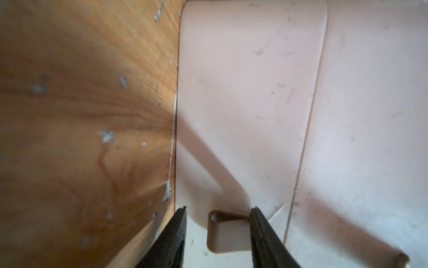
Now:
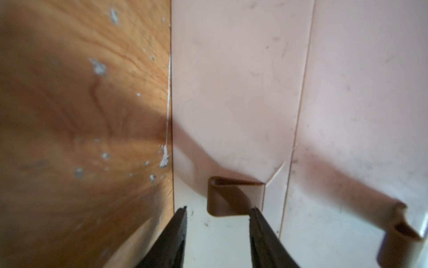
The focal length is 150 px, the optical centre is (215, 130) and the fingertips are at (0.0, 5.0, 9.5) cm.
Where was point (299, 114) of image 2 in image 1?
[302, 159]
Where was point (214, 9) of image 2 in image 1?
[221, 54]
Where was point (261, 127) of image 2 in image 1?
[263, 170]
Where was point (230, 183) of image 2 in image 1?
[230, 217]
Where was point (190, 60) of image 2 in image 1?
[196, 100]
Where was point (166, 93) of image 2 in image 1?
[171, 130]
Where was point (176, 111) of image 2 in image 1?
[180, 147]
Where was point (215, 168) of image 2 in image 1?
[216, 202]
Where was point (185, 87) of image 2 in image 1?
[190, 125]
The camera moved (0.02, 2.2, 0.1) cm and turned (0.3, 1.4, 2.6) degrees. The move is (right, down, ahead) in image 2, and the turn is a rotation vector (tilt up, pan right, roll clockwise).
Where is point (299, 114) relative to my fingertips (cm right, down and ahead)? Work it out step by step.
Same point in image 1: (302, 159)
Lens distortion: small, but non-square pixels can throw off triangulation
Depth by eye: about 7.8 cm
Right of the camera = (x - centre x) * depth / focal length = (299 - 215) * 7.8 / 150 = 4.4 cm
Down from the camera = (y - centre y) * depth / focal length = (114 - 130) * 7.8 / 150 = -0.8 cm
From the fingertips = (right, down, depth) - fingertips = (4.4, -0.8, 7.8) - (0.0, 5.0, 9.5) = (4.4, -5.8, -1.7) cm
If I closed now, would that point be between the fingertips? no
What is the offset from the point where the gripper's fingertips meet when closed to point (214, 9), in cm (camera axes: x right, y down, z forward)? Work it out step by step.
Same point in image 1: (221, 54)
Lens distortion: small
Without the rotation = (221, 54) rotated by (-0.3, -1.4, -2.6) degrees = (214, 55)
Disparity in y = 55 - 9 = 46 px
Pixels from centre = 55 - 130 = -75 px
Depth = (focal length * move down - pixels from centre * move ahead) / disparity = (150 * 2.2 - (-75) * 0.1) / 46 = (330 - (-7.5)) / 46 = 337.5 / 46 = 7.3 cm
Right of the camera: about -0.1 cm
Down from the camera: about -5.5 cm
From the fingertips = (right, down, depth) - fingertips = (-0.1, -5.5, 7.3) - (0.0, 5.0, 9.5) = (-0.1, -10.5, -2.2) cm
If I closed now, would that point be between the fingertips? no
